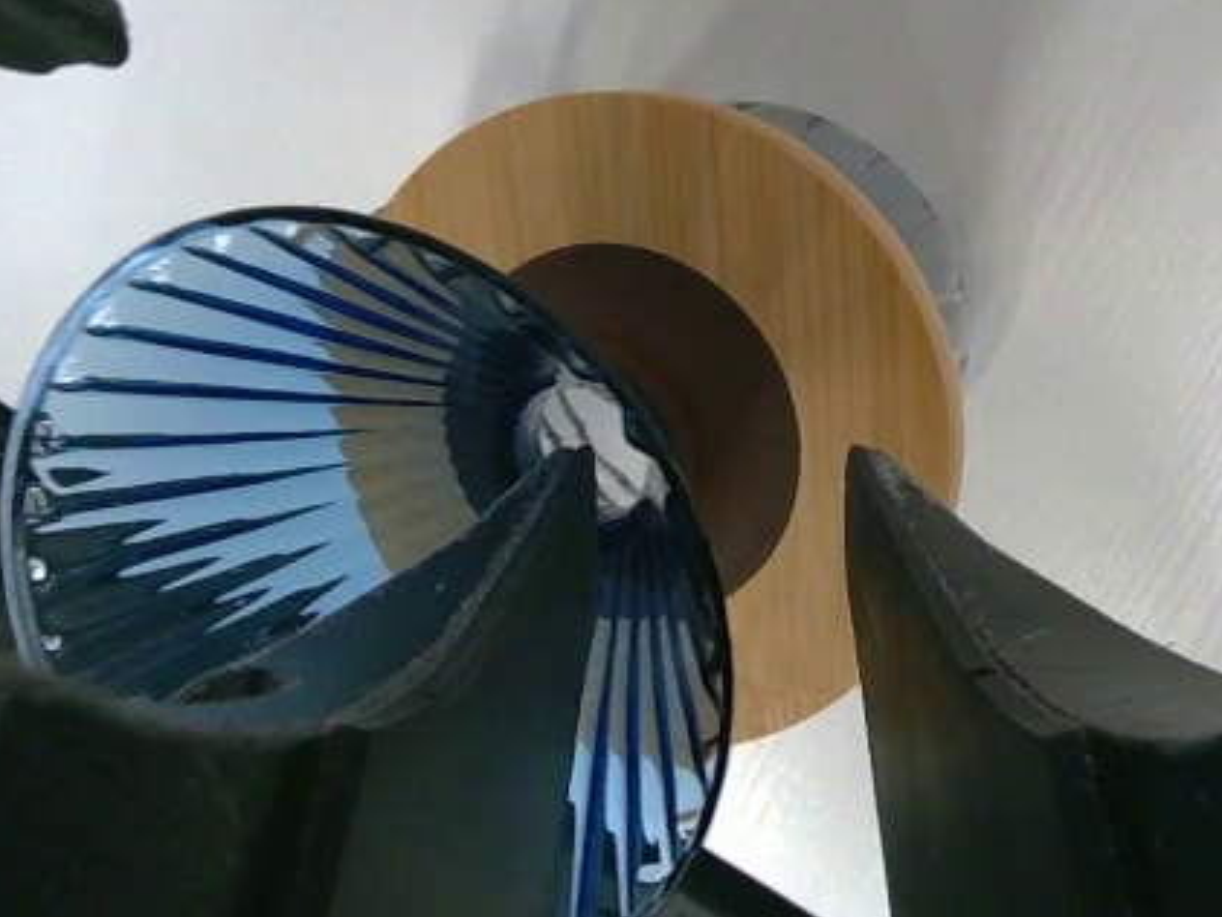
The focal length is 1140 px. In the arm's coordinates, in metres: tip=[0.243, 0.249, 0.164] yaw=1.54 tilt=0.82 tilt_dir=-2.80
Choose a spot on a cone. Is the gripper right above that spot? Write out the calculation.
Cone: pixel (222, 428)
Going straight down, the gripper lands at: (815, 411)
Gap right in the picture ≈ -0.069 m
Gap up in the picture ≈ 0.005 m
Picture right, in the arm's axes = (cos(yaw), sin(yaw)) = (cos(1.54), sin(1.54)) = (0.031, 1.000)
Picture up, in the arm's axes = (-sin(yaw), cos(yaw)) = (-1.000, 0.031)
Move = gap right × picture right + gap up × picture up = -0.069 × (0.031, 1.000) + 0.005 × (-1.000, 0.031) = (-0.007, -0.069) m
Goal = tip + move = (0.243, 0.249) + (-0.007, -0.069) = (0.236, 0.180) m
Distance to move = √((-0.007)² + (-0.069)²) = 0.069 m
Lined up (within 0.02 m)? 0.069 ≥ 0.02, so no
